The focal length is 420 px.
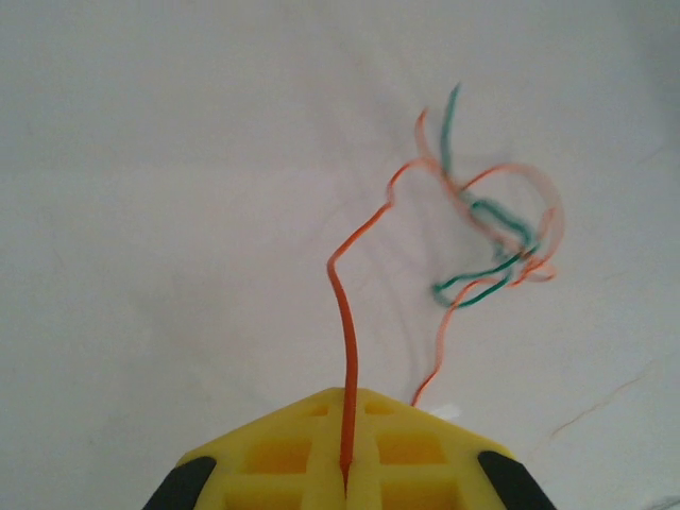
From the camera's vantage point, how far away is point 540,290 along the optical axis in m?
0.237

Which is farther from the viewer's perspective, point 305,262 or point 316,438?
point 305,262

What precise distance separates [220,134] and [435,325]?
0.450 ft

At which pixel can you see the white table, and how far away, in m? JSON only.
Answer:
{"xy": [159, 159], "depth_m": 0.174}

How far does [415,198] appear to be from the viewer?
0.215 metres

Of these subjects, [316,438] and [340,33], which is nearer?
[316,438]

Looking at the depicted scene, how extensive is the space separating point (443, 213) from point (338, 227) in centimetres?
6.0

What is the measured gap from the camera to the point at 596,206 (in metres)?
0.260

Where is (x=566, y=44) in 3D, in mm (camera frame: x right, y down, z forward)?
(145, -135, 265)

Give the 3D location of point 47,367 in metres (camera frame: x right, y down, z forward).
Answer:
(-0.109, 0.042, 0.153)

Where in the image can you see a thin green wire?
[491,213]

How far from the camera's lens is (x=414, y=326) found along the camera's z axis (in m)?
0.208

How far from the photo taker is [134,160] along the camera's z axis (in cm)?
17.0

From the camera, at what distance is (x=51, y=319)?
0.509 ft

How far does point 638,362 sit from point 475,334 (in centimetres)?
12.4

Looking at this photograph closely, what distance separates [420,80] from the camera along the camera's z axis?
22.3cm

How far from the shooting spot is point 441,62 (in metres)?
0.229

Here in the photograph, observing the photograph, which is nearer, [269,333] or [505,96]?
[269,333]

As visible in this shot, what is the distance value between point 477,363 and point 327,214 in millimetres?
111
